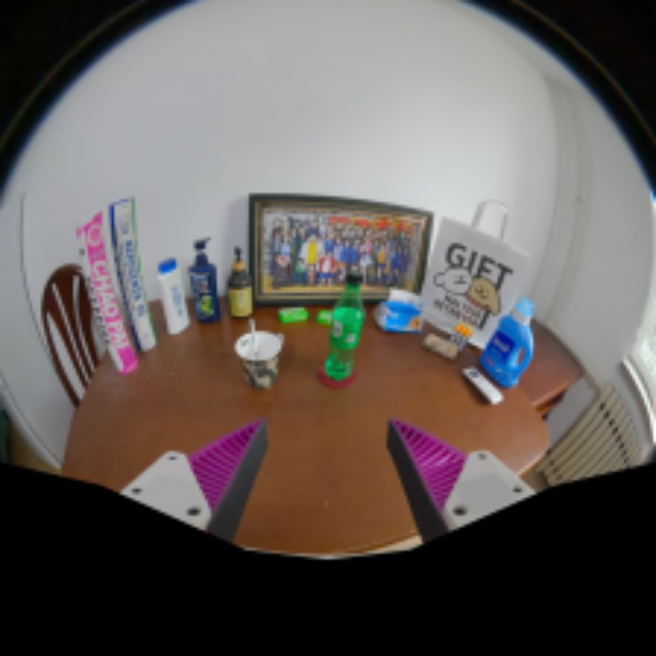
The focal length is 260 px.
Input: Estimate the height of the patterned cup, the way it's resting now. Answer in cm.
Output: 9.3
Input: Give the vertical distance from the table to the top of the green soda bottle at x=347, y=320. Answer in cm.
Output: 23.7
